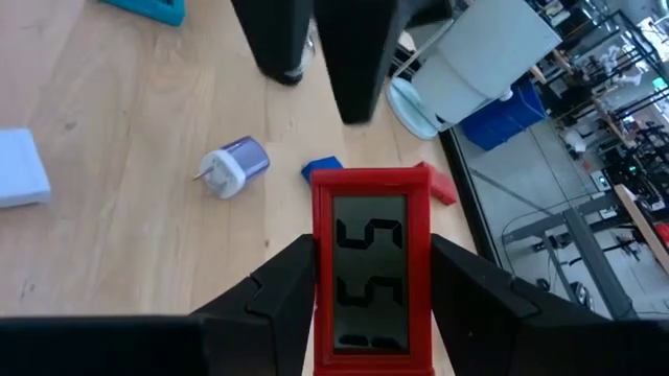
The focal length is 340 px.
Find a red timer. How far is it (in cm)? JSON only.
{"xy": [372, 333], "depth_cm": 9.6}
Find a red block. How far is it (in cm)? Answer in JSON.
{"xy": [442, 189], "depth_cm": 41.5}
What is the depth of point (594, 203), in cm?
216.3
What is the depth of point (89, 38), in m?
0.22
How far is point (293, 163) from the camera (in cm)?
29.4
